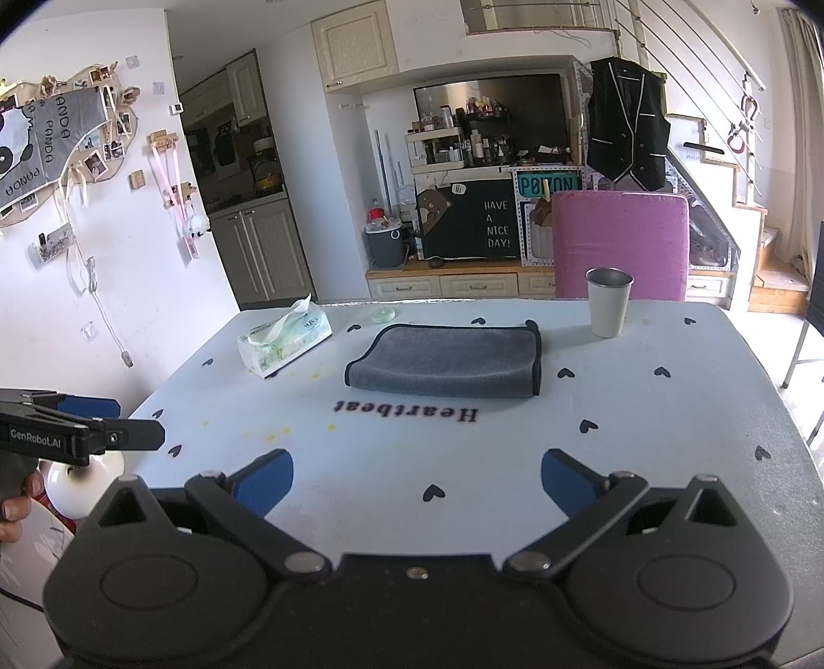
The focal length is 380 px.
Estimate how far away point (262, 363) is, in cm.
66.8
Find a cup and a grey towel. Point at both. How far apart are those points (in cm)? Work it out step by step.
Cup: pixel (616, 279), depth ≈ 58.5 cm
Grey towel: pixel (439, 361), depth ≈ 61.8 cm
Offset in the image plane ≈ 33.6 cm
Depth offset = 61.8 - 58.5 = 3.3 cm
Distance = sqrt(offset in the image plane^2 + depth offset^2) = sqrt(33.6^2 + 3.3^2) = 33.8 cm
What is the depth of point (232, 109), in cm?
219.0
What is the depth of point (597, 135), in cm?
156.6
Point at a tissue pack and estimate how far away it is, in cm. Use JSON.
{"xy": [273, 345], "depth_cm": 67.4}
